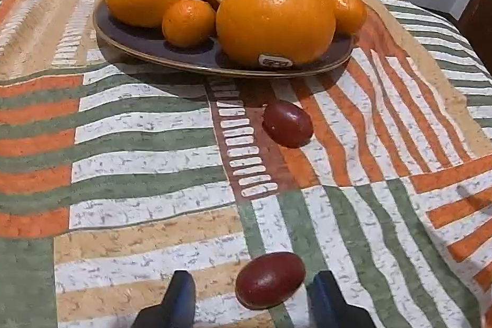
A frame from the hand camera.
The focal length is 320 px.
The camera is staying still. Which way should the striped patchwork cloth at 149,152 move so it's centred from side to side in the photo?
Answer: right
Which horizontal direction does the striped patchwork cloth at 149,152 take toward the glossy dark-red oval fruit at 269,280 in this image, right or left?
Answer: right
In terms of width, is the glossy dark-red oval fruit at 269,280 smaller than 0.05 m? (Y/N)
Answer: Y
